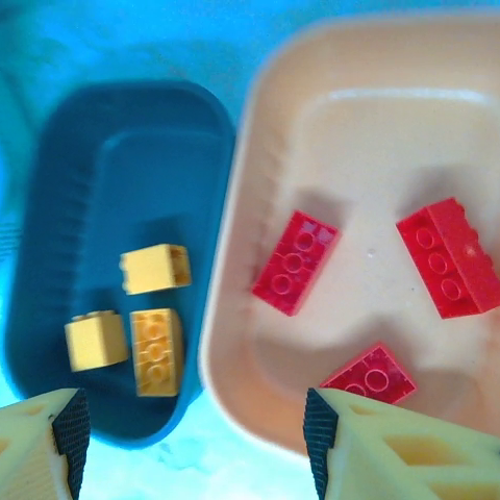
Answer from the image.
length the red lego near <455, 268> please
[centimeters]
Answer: roughly 6.3 centimetres
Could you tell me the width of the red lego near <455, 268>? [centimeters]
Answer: roughly 3.5 centimetres
